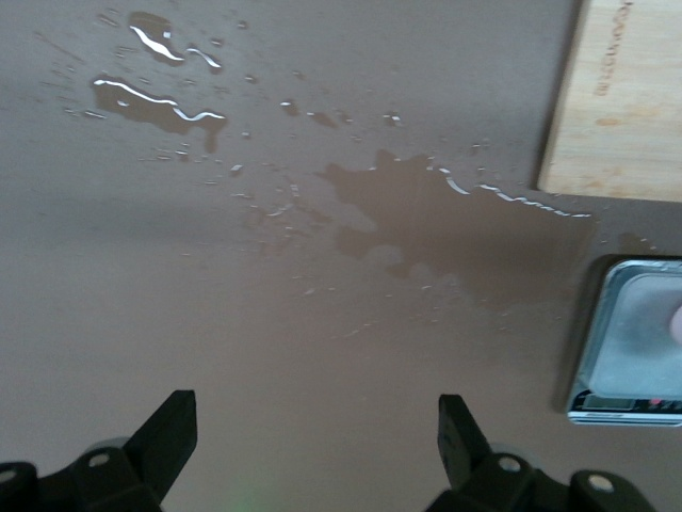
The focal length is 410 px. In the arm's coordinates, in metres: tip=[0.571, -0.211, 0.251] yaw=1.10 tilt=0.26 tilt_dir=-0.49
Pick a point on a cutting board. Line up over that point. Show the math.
Cutting board: at (614, 144)
Where the gripper would land: (334, 233)
Gap right in the picture ≈ 0.249 m
Gap up in the picture ≈ 0.083 m
Picture right, in the arm's axes = (cos(yaw), sin(yaw)) = (cos(1.10), sin(1.10)) = (0.454, 0.891)
Picture up, in the arm's axes = (-sin(yaw), cos(yaw)) = (-0.891, 0.454)
Move = gap right × picture right + gap up × picture up = 0.249 × (0.454, 0.891) + 0.083 × (-0.891, 0.454) = (0.039, 0.260) m
New position = tip + move = (0.571, -0.211) + (0.039, 0.260) = (0.610, 0.049) m
Distance to move = √(0.039² + 0.260²) = 0.263 m
Lined up before the move (within 0.02 m)? 0.263 ≥ 0.02, so no
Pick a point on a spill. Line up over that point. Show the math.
Spill: at (117, 96)
Where the gripper would land: (334, 233)
Gap right in the picture ≈ -0.187 m
Gap up in the picture ≈ 0.131 m
Picture right, in the arm's axes = (cos(yaw), sin(yaw)) = (cos(1.10), sin(1.10)) = (0.454, 0.891)
Picture up, in the arm's axes = (-sin(yaw), cos(yaw)) = (-0.891, 0.454)
Move = gap right × picture right + gap up × picture up = -0.187 × (0.454, 0.891) + 0.131 × (-0.891, 0.454) = (-0.202, -0.107) m
New position = tip + move = (0.571, -0.211) + (-0.202, -0.107) = (0.369, -0.318) m
Distance to move = √((-0.202)² + (-0.107)²) = 0.229 m
Lined up before the move (within 0.02 m)? 0.229 ≥ 0.02, so no
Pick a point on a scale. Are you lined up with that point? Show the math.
Scale: at (629, 378)
Where the gripper would land: (334, 233)
Gap right in the picture ≈ 0.303 m
Gap up in the picture ≈ -0.151 m
Picture right, in the arm's axes = (cos(yaw), sin(yaw)) = (cos(1.10), sin(1.10)) = (0.454, 0.891)
Picture up, in the arm's axes = (-sin(yaw), cos(yaw)) = (-0.891, 0.454)
Move = gap right × picture right + gap up × picture up = 0.303 × (0.454, 0.891) + (-0.151) × (-0.891, 0.454) = (0.272, 0.201) m
New position = tip + move = (0.571, -0.211) + (0.272, 0.201) = (0.843, -0.010) m
Distance to move = √(0.272² + 0.201²) = 0.338 m
Lined up (within 0.02 m)? 0.338 ≥ 0.02, so no
